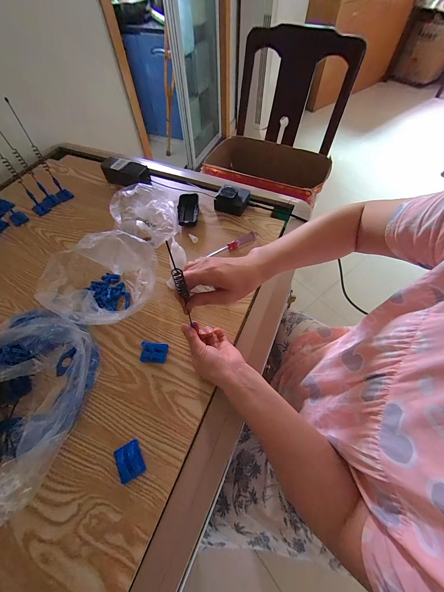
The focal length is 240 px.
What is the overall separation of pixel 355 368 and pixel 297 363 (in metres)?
0.20

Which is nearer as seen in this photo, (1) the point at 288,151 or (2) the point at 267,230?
(2) the point at 267,230

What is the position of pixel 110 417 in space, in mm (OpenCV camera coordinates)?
(-175, 191, 372)

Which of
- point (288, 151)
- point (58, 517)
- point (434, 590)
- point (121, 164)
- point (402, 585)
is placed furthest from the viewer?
point (288, 151)

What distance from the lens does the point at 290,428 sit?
0.31 metres

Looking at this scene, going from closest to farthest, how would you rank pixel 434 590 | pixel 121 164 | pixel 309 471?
1. pixel 434 590
2. pixel 309 471
3. pixel 121 164

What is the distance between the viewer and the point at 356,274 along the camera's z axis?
80.3cm

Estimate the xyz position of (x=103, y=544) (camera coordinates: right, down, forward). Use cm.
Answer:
(-15.0, 31.2, 29.6)

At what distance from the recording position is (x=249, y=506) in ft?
1.39

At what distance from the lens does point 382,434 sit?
24.8 centimetres

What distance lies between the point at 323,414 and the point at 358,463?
0.11m

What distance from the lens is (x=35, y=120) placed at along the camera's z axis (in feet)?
3.57

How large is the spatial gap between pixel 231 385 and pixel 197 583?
1.04m

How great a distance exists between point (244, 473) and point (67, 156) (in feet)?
3.44

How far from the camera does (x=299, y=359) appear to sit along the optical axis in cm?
53.7

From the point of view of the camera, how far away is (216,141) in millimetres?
2330

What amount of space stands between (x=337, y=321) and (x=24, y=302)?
1350mm

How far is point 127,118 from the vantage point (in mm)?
1263

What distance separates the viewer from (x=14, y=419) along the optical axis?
14.40 inches

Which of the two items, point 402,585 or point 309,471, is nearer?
point 402,585

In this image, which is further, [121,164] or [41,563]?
[121,164]

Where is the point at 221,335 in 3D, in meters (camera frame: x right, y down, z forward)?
(0.000, 0.070, 0.422)

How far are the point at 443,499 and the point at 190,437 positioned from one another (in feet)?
0.94
